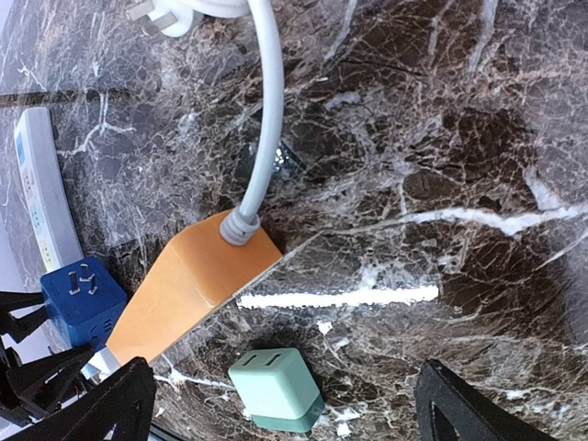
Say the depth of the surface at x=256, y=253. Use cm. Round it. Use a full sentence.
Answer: The surface at x=256, y=253 is at a depth of 13 cm.
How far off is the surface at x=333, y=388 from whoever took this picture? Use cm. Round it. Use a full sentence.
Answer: Along the camera's viewing axis, the surface at x=333, y=388 is 16 cm out.
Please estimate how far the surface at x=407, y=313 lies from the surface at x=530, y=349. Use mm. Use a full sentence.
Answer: The vector from the surface at x=407, y=313 to the surface at x=530, y=349 has a length of 61 mm.
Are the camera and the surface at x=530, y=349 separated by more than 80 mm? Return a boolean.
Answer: true
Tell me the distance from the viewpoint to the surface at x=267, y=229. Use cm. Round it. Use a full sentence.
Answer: The surface at x=267, y=229 is at a depth of 15 cm.
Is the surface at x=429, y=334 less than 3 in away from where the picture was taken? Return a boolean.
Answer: false
